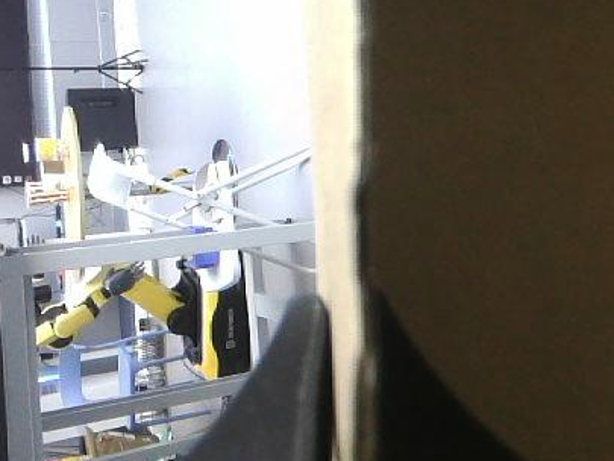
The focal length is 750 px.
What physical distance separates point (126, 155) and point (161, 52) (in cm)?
82.1

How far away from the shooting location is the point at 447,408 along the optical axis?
3.31 inches

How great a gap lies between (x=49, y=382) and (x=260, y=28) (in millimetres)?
2517

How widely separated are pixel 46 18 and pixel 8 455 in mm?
3957

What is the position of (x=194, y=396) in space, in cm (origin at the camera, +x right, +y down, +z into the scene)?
(-47.7, 70.3, 332.7)

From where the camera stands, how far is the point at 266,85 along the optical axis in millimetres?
2926

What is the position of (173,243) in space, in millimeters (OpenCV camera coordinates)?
(-312, 29, 1780)

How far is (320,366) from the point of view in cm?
9.5

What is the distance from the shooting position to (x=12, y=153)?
16.126 ft

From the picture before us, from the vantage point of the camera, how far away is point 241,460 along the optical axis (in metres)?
0.076

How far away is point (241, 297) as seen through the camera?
3.429 meters

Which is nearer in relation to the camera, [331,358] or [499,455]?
[499,455]

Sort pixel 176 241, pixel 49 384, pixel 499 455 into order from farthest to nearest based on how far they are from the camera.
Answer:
pixel 49 384, pixel 176 241, pixel 499 455

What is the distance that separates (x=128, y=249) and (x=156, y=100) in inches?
117.39

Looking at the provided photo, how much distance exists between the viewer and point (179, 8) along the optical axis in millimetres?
3975

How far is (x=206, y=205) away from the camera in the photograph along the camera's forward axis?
2.433m

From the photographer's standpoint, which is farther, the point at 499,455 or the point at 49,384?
the point at 49,384

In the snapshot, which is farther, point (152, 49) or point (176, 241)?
point (152, 49)

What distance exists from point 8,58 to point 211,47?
2077 mm

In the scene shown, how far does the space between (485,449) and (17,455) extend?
1781 millimetres

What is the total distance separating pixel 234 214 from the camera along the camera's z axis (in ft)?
7.976

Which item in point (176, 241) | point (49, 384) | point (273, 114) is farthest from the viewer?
point (49, 384)

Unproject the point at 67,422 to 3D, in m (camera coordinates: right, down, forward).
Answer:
(-0.935, 0.743, 3.089)
